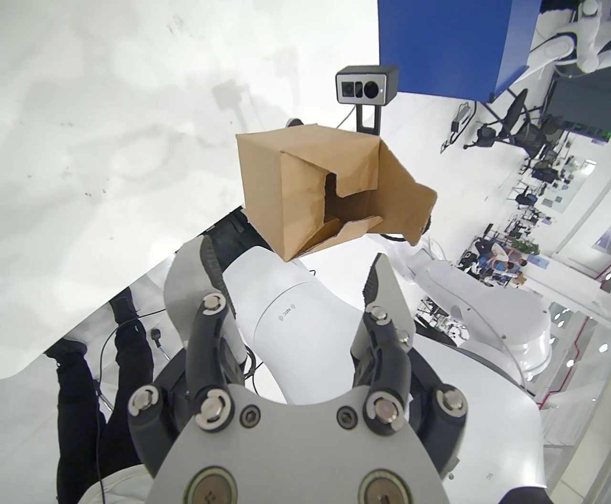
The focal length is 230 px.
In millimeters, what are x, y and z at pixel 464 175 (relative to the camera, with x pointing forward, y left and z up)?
(3234, -2444, 1215)

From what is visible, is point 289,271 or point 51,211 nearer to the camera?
point 51,211

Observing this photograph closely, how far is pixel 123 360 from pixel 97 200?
0.85m

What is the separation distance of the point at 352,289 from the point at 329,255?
980mm

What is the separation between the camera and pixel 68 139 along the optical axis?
0.866 feet

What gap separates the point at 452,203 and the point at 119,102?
4.21 m

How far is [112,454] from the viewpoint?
60.4cm

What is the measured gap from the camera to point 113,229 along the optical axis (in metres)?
0.35

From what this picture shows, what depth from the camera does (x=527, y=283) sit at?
18.096 feet

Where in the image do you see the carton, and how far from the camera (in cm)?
(305,191), 17.5 cm

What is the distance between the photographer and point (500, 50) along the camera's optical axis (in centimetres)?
59.7

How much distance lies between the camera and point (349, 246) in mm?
2404

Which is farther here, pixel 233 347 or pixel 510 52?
pixel 510 52

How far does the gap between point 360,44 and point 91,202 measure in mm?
579

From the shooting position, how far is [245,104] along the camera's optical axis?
0.38m

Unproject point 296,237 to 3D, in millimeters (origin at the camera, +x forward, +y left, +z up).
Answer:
(194, 1, 17)

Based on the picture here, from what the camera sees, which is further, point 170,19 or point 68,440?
point 68,440

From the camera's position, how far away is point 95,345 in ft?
3.57
